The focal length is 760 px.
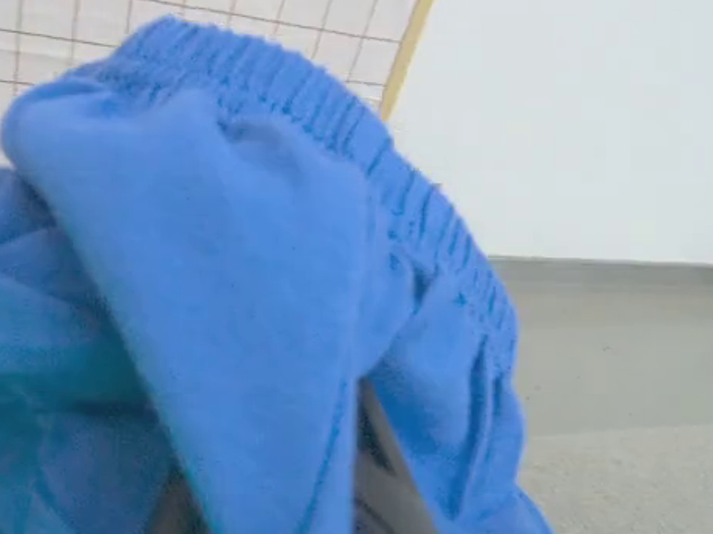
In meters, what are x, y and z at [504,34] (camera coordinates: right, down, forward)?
(0.200, -0.322, 1.095)

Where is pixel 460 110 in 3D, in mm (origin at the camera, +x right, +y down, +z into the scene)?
(148, -229, 1145)

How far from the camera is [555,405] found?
127.1 cm

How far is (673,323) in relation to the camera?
1.601 metres

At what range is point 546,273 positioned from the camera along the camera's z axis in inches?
60.31

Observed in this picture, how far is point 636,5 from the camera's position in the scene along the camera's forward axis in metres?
1.153

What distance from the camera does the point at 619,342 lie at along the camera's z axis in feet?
4.882

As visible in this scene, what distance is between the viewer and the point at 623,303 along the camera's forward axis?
160.3 centimetres

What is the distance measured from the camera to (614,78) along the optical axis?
4.008 ft

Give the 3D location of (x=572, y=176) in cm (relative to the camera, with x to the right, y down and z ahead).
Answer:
(35.5, -15.2, 132.3)

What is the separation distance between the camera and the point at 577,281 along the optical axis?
5.191 ft

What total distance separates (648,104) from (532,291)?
39.3cm

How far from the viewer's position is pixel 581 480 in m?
0.554
